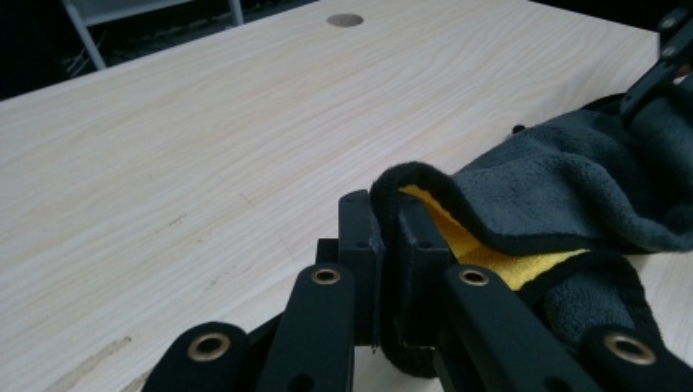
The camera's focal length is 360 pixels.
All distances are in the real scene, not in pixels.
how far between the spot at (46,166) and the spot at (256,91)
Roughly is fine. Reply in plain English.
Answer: The direct distance between the spot at (46,166) and the spot at (256,91) works out to 18 centimetres.
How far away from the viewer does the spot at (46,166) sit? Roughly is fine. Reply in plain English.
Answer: The spot at (46,166) is at a depth of 28 centimetres.
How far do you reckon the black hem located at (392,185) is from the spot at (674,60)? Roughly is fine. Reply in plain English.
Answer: Measured in 3D, the distance from the black hem located at (392,185) to the spot at (674,60) is 24 centimetres.
